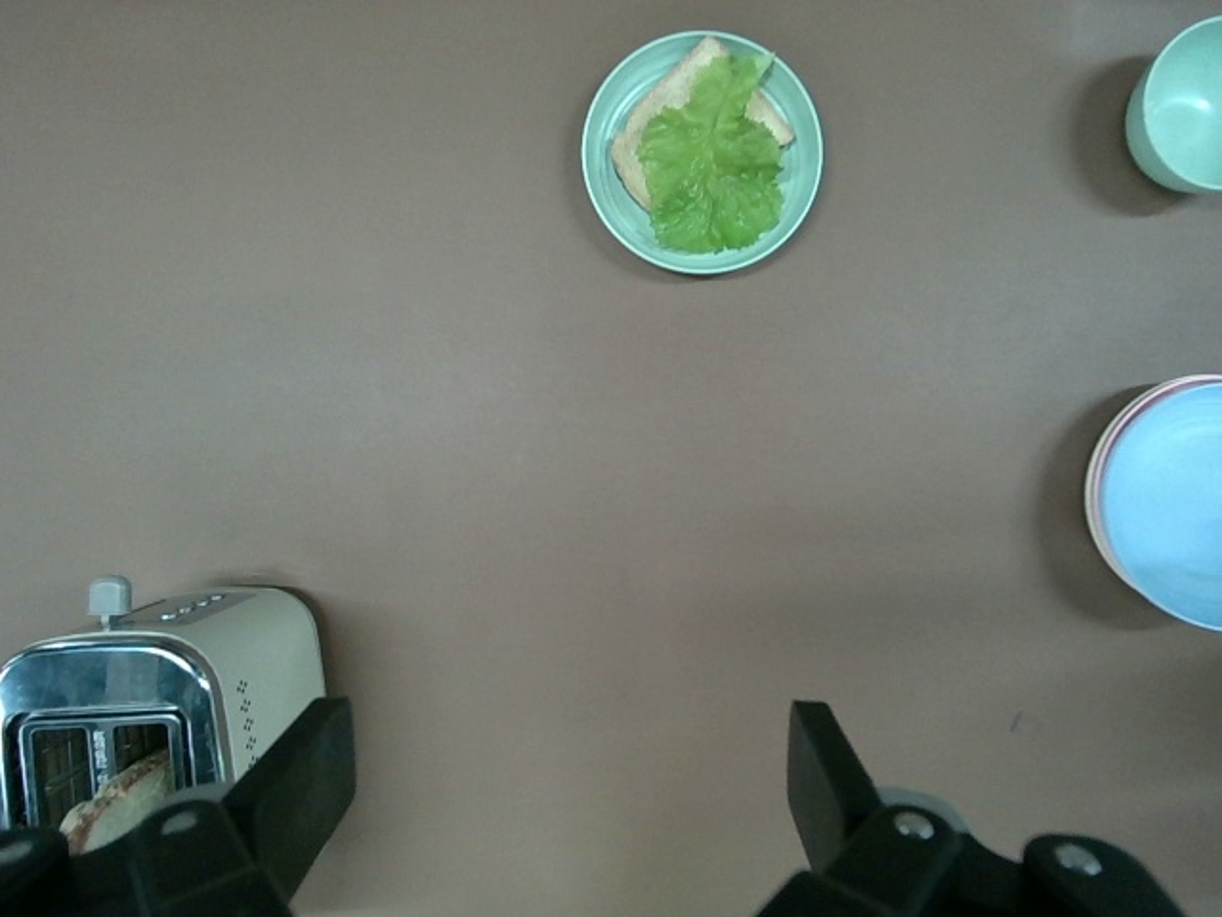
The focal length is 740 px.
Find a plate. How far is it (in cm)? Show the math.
Position in the image: (1156, 463)
Opposite edges: (1154, 388), (1154, 604)
Size in the image = 604 - 388 = 216 px
True size: about 17.7 cm
Distance from the camera = focal length * true size / size in the image = 740 * 17.7 / 216 = 60.6 cm
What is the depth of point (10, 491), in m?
0.630
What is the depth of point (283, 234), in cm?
62.6
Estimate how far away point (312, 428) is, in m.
0.630
